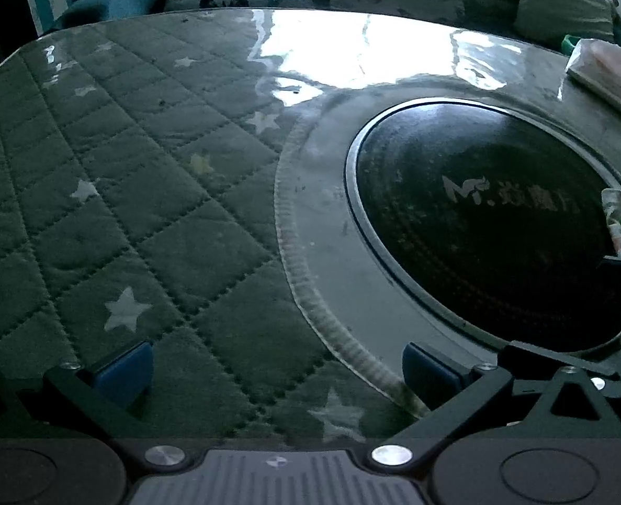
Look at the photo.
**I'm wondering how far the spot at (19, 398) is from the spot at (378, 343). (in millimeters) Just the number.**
140

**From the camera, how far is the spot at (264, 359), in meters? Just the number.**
0.158

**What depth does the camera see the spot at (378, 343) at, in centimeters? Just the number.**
16.7

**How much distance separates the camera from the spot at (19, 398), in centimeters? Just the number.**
6.4

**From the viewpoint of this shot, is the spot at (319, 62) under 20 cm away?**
Nope

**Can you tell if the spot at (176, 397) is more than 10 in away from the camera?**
Nope

